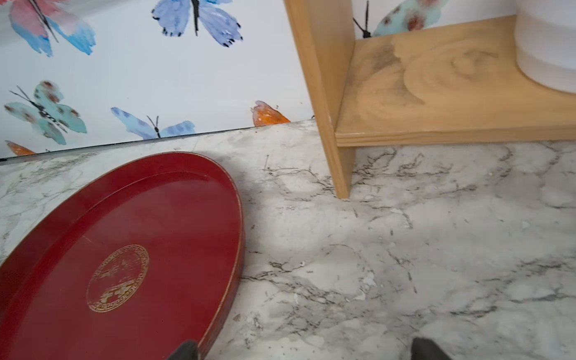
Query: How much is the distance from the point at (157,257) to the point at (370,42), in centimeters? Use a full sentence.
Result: distance from the point at (157,257) to the point at (370,42) is roughly 31.1 cm
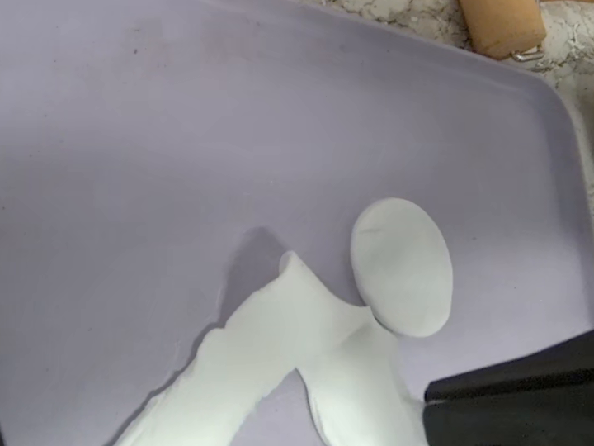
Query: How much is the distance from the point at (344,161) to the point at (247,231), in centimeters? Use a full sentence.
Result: distance from the point at (344,161) to the point at (247,231) is roughly 6.5 cm
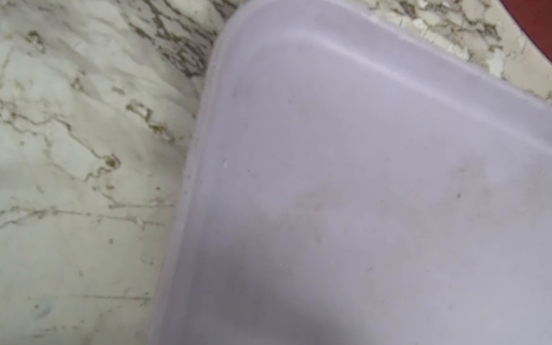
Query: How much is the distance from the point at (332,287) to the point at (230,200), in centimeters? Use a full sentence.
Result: distance from the point at (332,287) to the point at (230,200) is roughly 3.8 cm
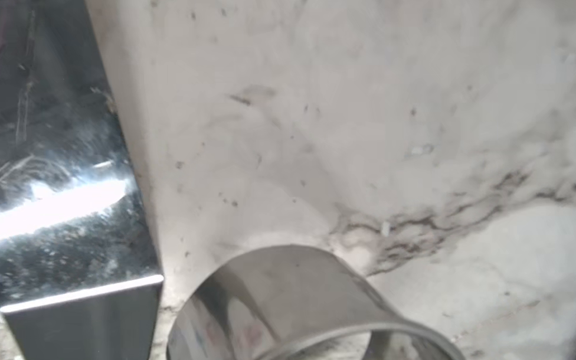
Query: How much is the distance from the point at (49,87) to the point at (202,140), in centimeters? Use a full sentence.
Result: distance from the point at (49,87) to the point at (202,140) is roughly 4.8 cm
